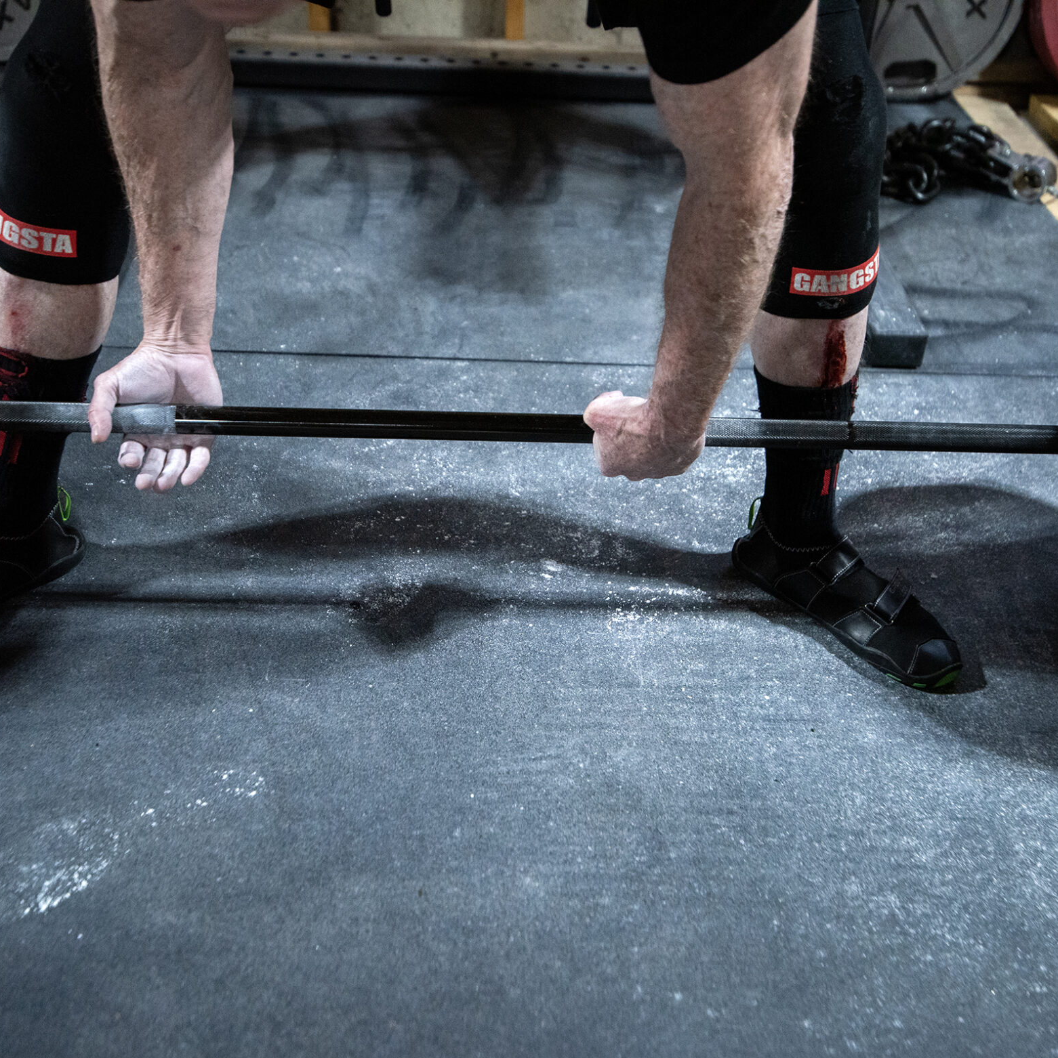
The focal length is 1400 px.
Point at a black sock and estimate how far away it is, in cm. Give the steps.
Pixel: (22, 453)
Edges: (1, 537), (41, 358)
Size in the image = sqrt((41 - 1)^2 + (537 - 358)^2) = 183 px
Actual size: about 16.0 cm
Distance = focal length * actual size / size in the image = 1400 * 16.0 / 183 = 122.4 cm
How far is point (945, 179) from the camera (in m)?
2.13
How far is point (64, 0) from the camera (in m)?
1.12
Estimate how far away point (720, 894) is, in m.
1.03
